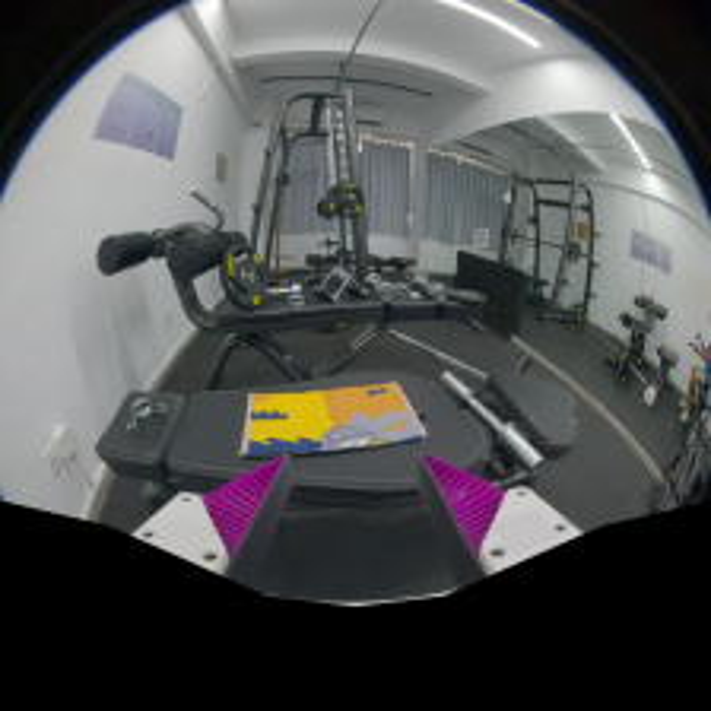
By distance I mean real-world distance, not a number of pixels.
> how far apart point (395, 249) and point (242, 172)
3.06 m.
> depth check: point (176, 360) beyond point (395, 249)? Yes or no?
No.
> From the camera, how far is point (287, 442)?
0.50 m.
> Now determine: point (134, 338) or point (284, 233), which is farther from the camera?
Point (284, 233).
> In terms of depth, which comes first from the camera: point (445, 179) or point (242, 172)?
Point (242, 172).
